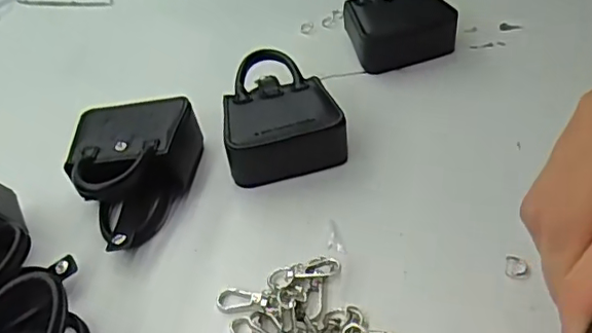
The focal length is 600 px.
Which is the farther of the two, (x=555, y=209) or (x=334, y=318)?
(x=334, y=318)

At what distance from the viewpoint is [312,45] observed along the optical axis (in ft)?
1.66

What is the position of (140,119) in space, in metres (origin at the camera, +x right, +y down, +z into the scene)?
(-0.101, -0.030, 0.386)

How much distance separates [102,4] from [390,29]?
31.9cm

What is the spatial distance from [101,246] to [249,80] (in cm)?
16.3

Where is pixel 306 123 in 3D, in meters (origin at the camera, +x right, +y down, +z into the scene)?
(0.007, -0.026, 0.367)

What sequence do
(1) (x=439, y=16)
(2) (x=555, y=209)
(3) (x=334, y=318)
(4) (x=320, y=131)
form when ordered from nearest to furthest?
(2) (x=555, y=209) < (3) (x=334, y=318) < (4) (x=320, y=131) < (1) (x=439, y=16)

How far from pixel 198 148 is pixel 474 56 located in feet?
0.75

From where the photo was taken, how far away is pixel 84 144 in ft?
1.24

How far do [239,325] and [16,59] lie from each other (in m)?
0.43

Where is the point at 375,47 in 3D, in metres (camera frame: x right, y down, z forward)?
(0.059, -0.088, 0.444)

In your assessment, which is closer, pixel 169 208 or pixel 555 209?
pixel 555 209

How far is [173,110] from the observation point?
1.277 ft

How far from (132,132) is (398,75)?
20.6 cm

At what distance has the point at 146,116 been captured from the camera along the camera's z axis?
1.276ft

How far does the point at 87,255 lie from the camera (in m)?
0.35

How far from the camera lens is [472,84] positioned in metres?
0.46

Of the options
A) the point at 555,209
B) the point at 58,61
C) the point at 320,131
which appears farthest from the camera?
the point at 58,61

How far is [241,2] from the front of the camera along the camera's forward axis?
0.62m

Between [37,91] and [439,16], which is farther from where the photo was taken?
[37,91]

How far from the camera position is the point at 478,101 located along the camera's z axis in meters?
0.45

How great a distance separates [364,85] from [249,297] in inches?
8.14

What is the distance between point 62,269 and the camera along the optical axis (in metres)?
0.33
